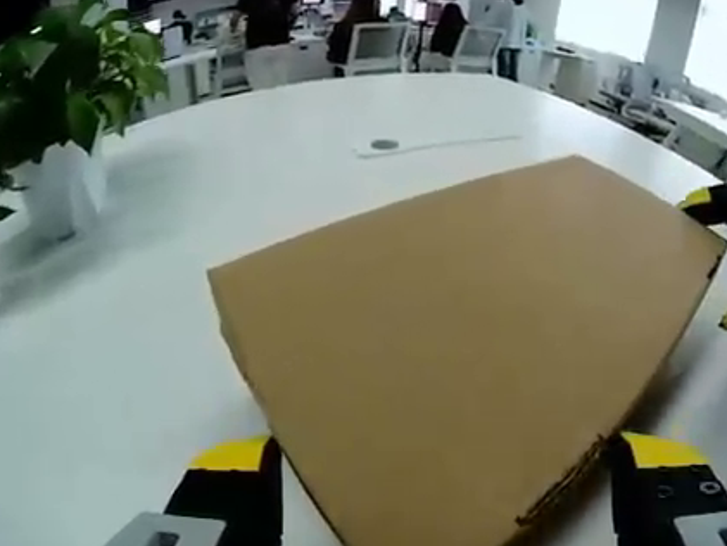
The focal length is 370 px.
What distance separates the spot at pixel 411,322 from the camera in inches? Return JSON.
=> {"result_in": 5.0}
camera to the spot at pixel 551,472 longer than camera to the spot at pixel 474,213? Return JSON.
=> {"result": false}
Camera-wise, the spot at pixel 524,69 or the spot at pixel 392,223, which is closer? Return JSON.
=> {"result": "spot at pixel 392,223"}
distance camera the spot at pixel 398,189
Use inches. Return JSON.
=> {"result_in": 15.9}
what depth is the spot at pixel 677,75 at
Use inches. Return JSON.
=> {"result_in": 109.3}
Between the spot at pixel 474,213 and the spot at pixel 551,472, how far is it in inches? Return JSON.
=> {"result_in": 5.3}
